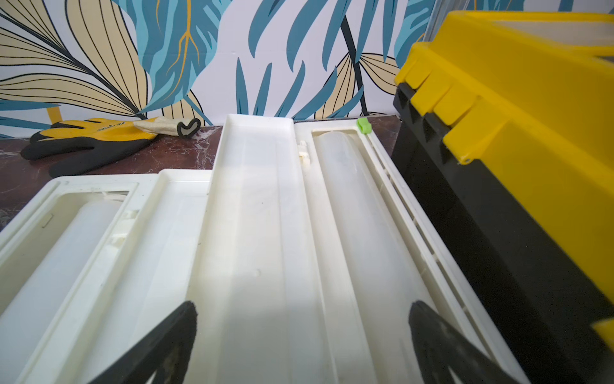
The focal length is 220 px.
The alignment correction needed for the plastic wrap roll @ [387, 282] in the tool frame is 55 millimeters to the right and 27 millimeters down.
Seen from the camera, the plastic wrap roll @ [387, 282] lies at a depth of 142 millimeters.
